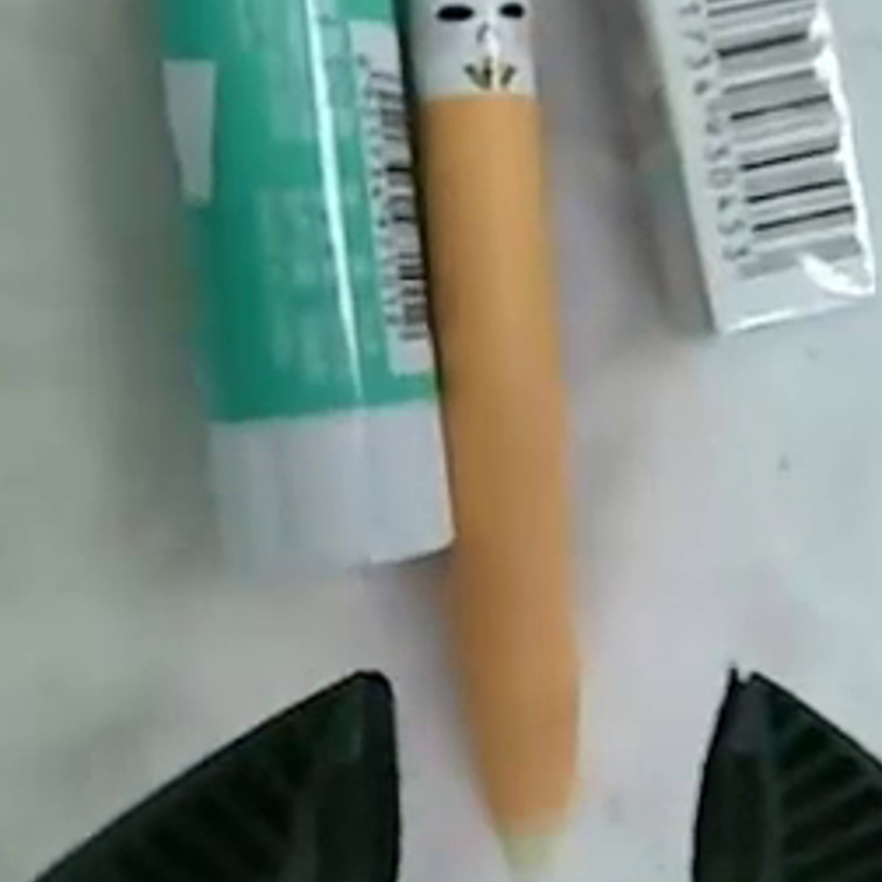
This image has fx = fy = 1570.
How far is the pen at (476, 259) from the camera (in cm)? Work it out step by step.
True size ≈ 1.2 cm
Opposite edges: (429, 264), (551, 253)
Apparent size = √((551 − 429)² + (264 − 253)²) = 122 px
Distance = focal length × true size ÷ apparent size = 1570 × 1.2 ÷ 122 = 15.4 cm
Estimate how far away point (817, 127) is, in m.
0.148
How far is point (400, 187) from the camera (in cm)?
14.6
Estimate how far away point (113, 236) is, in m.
0.156
